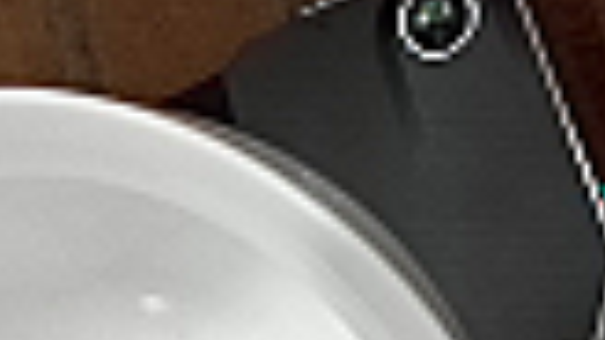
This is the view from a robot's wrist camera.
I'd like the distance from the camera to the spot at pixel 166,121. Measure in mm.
135 mm
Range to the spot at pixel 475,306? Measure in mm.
442 mm
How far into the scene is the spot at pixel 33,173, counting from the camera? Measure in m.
0.146 m
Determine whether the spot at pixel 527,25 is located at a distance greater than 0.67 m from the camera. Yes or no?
no
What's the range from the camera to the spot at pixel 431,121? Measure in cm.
47.7 cm
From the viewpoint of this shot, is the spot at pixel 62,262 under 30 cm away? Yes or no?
yes
